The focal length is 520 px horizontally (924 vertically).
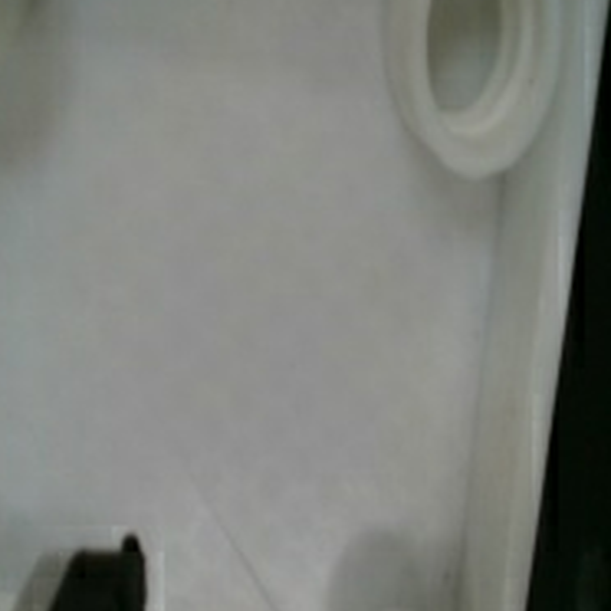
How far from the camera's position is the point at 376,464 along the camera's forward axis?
151 millimetres

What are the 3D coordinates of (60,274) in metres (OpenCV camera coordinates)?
(-0.062, -0.004, 0.135)

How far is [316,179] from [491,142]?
1.70 inches

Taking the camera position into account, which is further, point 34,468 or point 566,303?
point 34,468

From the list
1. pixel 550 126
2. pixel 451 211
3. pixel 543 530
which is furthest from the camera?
pixel 543 530

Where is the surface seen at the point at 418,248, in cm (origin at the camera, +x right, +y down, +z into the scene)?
(3.1, -0.9, 13.9)

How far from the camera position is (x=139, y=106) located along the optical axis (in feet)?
0.422

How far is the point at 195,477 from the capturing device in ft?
0.484

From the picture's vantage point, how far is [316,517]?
153 mm

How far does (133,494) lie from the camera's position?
5.81 inches

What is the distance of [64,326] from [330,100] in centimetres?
7.6

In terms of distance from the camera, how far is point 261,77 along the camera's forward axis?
0.129 meters

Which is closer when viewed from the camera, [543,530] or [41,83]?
[41,83]

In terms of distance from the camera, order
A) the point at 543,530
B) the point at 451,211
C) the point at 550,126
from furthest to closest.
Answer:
the point at 543,530, the point at 451,211, the point at 550,126

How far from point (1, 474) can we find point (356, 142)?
10.7 cm

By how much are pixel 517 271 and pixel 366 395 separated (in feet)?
0.146

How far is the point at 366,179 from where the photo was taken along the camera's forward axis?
5.30 inches

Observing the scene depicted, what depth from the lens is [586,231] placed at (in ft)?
0.472

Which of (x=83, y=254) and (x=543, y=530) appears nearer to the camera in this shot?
(x=83, y=254)

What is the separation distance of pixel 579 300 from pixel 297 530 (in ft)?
0.296

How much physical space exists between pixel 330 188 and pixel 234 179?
0.024 m

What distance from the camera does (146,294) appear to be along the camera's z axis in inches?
5.40

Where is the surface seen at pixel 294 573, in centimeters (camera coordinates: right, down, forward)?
(-0.3, 4.5, 15.5)
